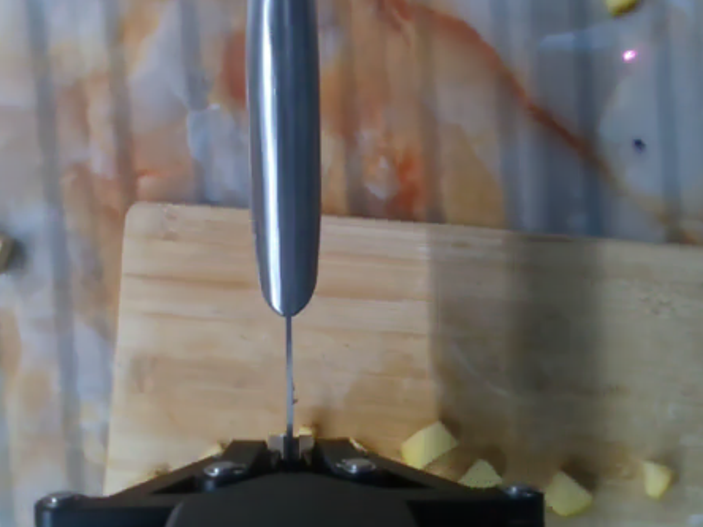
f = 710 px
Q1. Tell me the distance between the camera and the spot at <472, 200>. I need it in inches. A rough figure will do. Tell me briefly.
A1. Maybe 15 inches.

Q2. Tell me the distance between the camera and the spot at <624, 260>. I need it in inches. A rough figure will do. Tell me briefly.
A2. Maybe 14 inches.

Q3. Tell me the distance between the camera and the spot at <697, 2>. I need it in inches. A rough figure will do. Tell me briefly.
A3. Maybe 15 inches.

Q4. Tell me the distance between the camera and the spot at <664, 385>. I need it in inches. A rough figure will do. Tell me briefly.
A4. Maybe 14 inches.

